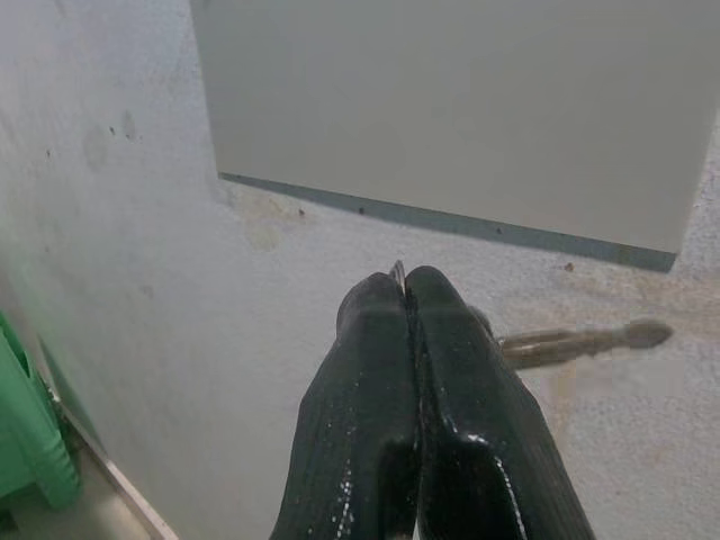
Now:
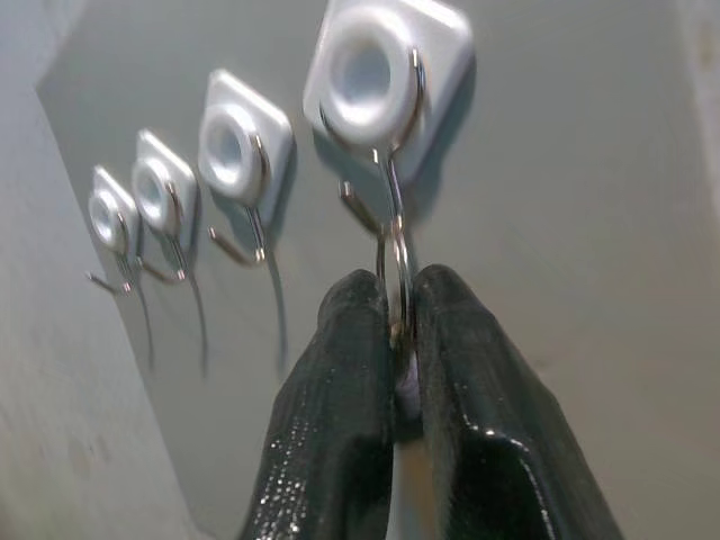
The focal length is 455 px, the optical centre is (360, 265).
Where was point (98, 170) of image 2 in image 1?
out of view
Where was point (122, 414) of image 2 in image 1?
[157, 79]
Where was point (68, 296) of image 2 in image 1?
out of view
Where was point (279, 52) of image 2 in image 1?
out of view
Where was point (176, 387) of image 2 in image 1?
[233, 20]
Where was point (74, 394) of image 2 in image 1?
[98, 74]
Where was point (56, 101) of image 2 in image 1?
out of view
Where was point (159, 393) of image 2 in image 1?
[210, 35]
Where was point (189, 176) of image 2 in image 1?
out of view
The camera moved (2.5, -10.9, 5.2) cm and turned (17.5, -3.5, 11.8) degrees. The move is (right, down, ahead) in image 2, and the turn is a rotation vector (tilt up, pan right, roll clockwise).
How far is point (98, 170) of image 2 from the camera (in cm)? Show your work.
Match in image 1: out of view, so can't triangulate
Depth by eye ≈ 22.6 cm
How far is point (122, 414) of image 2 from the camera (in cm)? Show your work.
Match in image 1: (157, 79)
Lens distortion: small
Without the rotation = (157, 79) rotated by (-17.5, 3.5, -11.8) degrees = (183, 267)
Shift in y = 267 - 414 = -147 px
Pixels from centre = 267 - 265 = 2 px
Depth = (focal length · move down - pixels from centre · move ahead) / shift = (455 · (-10.9) - 2 · 5.2) / (-147) = (-4959.5 - 10.4) / (-147) = -4969.9 / (-147) = 33.8 cm
